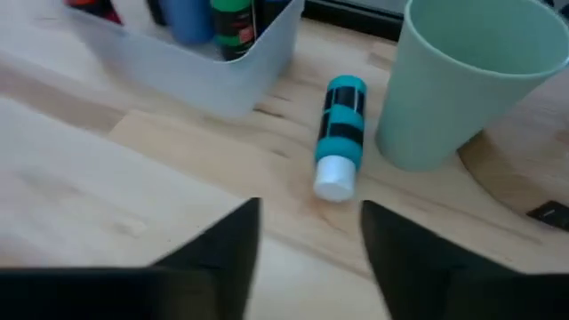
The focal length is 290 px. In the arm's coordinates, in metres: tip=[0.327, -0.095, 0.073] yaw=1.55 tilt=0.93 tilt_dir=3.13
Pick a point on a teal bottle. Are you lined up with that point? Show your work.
Teal bottle: pixel (340, 133)
Where the gripper would land, going straight down: (303, 267)
Gap right in the image ≈ 0.027 m
Gap up in the image ≈ 0.081 m
Image right, in the arm's axes = (cos(yaw), sin(yaw)) = (cos(1.55), sin(1.55)) = (0.021, 1.000)
Image up, in the arm's axes = (-sin(yaw), cos(yaw)) = (-1.000, 0.021)
Move = gap right × image right + gap up × image up = 0.027 × (0.021, 1.000) + 0.081 × (-1.000, 0.021) = (-0.080, 0.029) m
Target = tip + move = (0.327, -0.095) + (-0.080, 0.029) = (0.247, -0.066) m
Length of the move = √((-0.080)² + 0.029²) = 0.085 m
Lined up (within 0.02 m)? 0.085 ≥ 0.02, so no
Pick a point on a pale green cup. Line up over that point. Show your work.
Pale green cup: pixel (462, 80)
Where the gripper would land, going straight down: (303, 267)
Gap right in the image ≈ 0.077 m
Gap up in the image ≈ 0.066 m
Image right, in the arm's axes = (cos(yaw), sin(yaw)) = (cos(1.55), sin(1.55)) = (0.021, 1.000)
Image up, in the arm's axes = (-sin(yaw), cos(yaw)) = (-1.000, 0.021)
Move = gap right × image right + gap up × image up = 0.077 × (0.021, 1.000) + 0.066 × (-1.000, 0.021) = (-0.064, 0.078) m
Target = tip + move = (0.327, -0.095) + (-0.064, 0.078) = (0.263, -0.017) m
Length of the move = √((-0.064)² + 0.078²) = 0.101 m
Lined up to begin with (within 0.02 m)? 0.101 ≥ 0.02, so no
